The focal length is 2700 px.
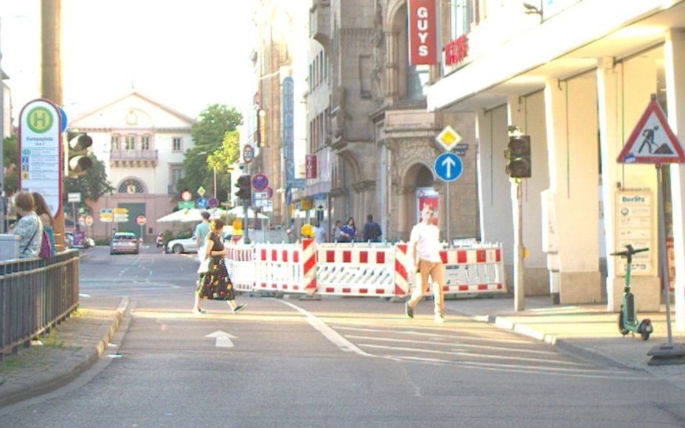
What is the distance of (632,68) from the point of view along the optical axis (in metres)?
43.8

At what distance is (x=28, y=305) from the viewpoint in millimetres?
25888

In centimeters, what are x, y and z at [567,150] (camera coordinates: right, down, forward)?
(463, -130, 5570)

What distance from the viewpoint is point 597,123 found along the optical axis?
49.8 meters

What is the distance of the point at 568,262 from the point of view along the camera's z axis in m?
55.7

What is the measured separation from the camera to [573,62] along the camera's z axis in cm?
4619

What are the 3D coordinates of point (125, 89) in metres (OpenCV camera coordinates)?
(-3.74, -2.14, 46.59)

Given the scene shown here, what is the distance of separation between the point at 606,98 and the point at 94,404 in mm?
28697

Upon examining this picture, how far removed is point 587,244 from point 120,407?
94.6 ft

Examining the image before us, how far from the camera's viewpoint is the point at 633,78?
4378 centimetres

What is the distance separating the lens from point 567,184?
5571 cm

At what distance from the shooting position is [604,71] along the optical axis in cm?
4839

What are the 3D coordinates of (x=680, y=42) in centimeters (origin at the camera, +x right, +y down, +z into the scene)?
(505, -255, 4061)

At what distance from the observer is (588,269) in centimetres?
4971
